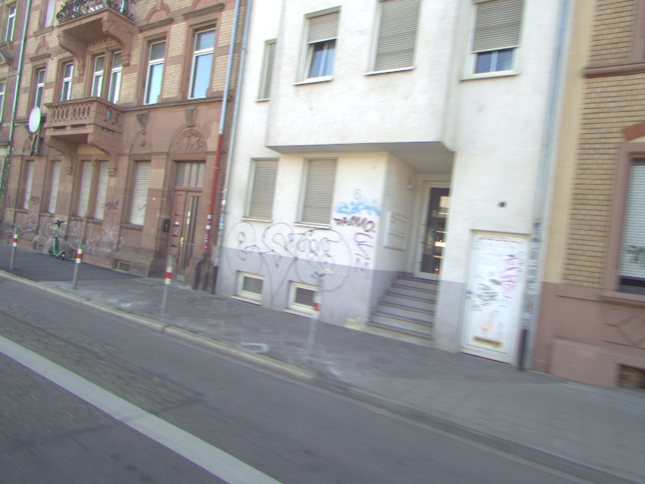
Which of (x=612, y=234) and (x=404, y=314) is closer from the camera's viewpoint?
(x=612, y=234)

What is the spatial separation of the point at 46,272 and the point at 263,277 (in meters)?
5.91

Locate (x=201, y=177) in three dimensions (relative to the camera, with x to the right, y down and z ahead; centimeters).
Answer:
(-333, -171, 1118)

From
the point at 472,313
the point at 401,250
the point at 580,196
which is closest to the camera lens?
the point at 580,196

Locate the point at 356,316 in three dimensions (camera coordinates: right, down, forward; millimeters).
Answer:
(675, 1422, 7858)

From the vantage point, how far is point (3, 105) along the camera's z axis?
1797 cm

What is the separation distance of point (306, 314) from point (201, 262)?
3264 mm

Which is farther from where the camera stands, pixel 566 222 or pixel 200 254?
pixel 200 254

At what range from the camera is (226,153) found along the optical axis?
407 inches

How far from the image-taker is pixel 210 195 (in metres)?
10.6

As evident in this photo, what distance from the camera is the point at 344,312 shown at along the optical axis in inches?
315

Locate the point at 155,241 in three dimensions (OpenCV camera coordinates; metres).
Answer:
(-4.75, 0.00, 11.57)

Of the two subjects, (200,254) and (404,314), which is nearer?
(404,314)

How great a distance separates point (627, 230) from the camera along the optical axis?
5711 millimetres

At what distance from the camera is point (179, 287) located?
410 inches

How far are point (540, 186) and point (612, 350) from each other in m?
2.57

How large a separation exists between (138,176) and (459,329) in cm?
1063

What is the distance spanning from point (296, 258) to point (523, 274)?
4.56m

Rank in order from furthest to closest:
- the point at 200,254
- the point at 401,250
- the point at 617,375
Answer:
the point at 200,254 > the point at 401,250 > the point at 617,375

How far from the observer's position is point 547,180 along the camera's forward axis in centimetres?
612

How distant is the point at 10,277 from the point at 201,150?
5.26 meters

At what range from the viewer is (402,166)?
8370 mm

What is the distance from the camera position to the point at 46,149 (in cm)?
1559
